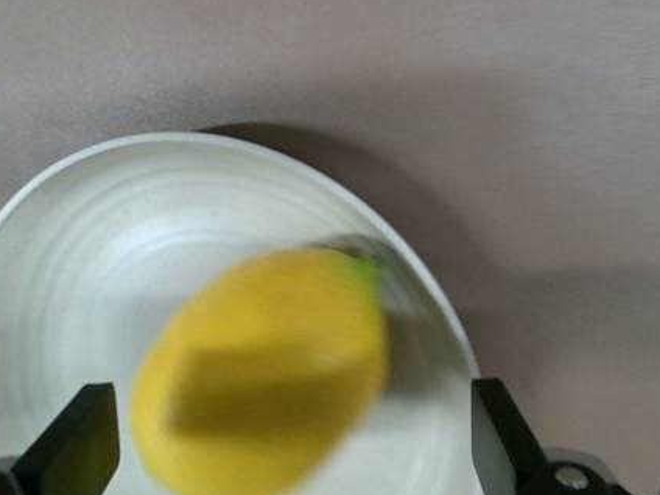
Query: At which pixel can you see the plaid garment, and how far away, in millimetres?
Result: No plaid garment visible
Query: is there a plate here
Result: Yep
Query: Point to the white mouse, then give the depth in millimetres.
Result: No white mouse in this image
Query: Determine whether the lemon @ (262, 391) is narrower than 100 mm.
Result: Yep
